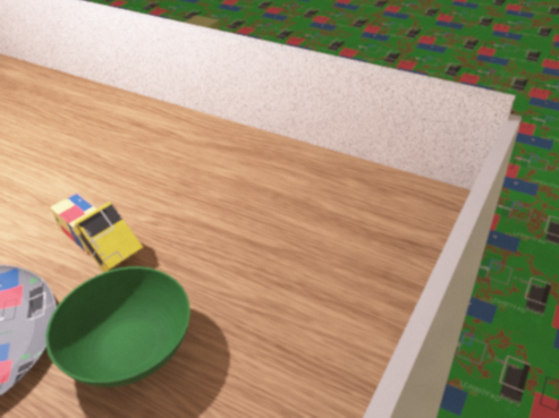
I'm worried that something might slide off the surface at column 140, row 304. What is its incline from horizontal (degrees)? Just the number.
40
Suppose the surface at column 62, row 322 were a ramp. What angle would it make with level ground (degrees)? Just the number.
67
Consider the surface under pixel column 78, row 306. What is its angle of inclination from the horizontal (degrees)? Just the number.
63
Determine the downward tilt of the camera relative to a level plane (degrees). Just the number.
42
